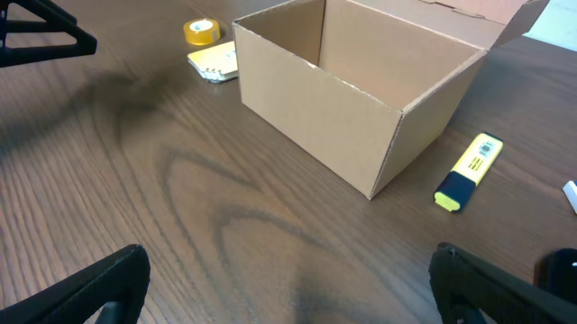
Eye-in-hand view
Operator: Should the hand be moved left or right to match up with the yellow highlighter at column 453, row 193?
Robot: Right.
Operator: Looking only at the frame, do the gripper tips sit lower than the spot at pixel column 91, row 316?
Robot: No.
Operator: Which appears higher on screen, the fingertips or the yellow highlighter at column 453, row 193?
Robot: The yellow highlighter at column 453, row 193.
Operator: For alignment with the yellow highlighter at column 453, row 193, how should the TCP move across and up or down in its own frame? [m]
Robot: Right: 0.145m; down: 0.059m.
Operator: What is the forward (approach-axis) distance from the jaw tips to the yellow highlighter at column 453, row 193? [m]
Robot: 0.147m.
